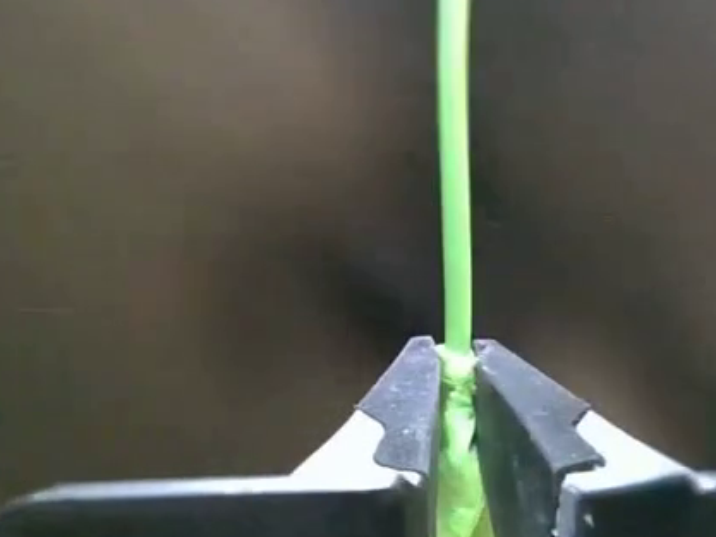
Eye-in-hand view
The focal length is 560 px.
How far into the scene is the long bare stem at (452, 114), counting from the camera?
A: 10 cm
B: 18 cm
C: 33 cm
D: 5 cm
A
Less than 6 cm from the camera: is that where the spot at (141, 172) is?
A: No
B: Yes
A
What distance is the leaves at (454, 491) from the camera at?
A: 10 cm
B: 6 cm
C: 15 cm
A
Guess how far the spot at (179, 390) is from the lens.
A: 9 cm
B: 12 cm
B
The spot at (64, 66) is less than 20 cm from camera, true?
A: Yes
B: No
A
Say the depth of the spot at (220, 76).
A: 6 cm
B: 11 cm
B
Checking: how far is the spot at (337, 38) from my camera right now?
A: 11 cm
B: 6 cm
A
Please report the distance between the lens and the spot at (421, 318).
A: 11 cm
B: 6 cm
C: 4 cm
A
